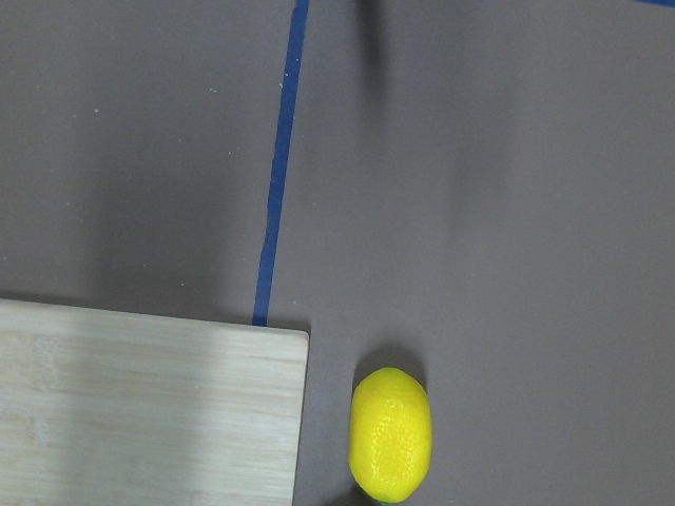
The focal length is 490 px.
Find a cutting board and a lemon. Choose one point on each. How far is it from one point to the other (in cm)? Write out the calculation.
Cutting board: at (128, 408), depth ≈ 32.3 cm
Lemon: at (390, 427), depth ≈ 29.8 cm
Difference in the image plane ≈ 17.1 cm
Depth difference = 32.3 - 29.8 = 2.5 cm
Straight-line distance = √(difference in the image plane² + depth difference²) = √(17.1² + 2.5²) = 17.3 cm
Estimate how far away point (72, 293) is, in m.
0.331
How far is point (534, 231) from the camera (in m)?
0.334
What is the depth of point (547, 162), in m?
0.330
